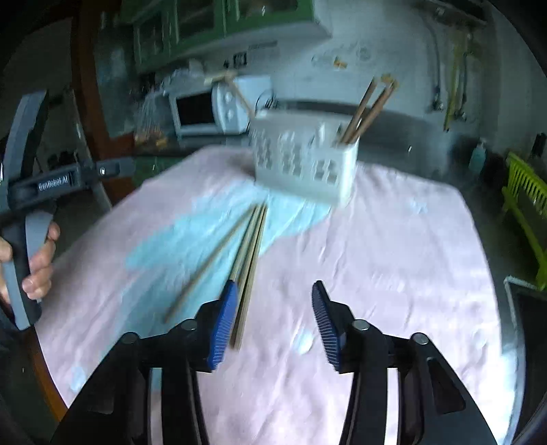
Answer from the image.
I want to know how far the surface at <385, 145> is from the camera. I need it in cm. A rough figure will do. 67 centimetres.
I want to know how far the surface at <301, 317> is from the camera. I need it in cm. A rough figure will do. 20 centimetres.
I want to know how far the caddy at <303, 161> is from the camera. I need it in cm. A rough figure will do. 33 centimetres.
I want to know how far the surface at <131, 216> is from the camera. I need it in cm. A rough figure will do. 37 centimetres.
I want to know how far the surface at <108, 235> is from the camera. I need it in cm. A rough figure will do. 33 centimetres.
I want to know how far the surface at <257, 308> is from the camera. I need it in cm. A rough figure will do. 22 centimetres.
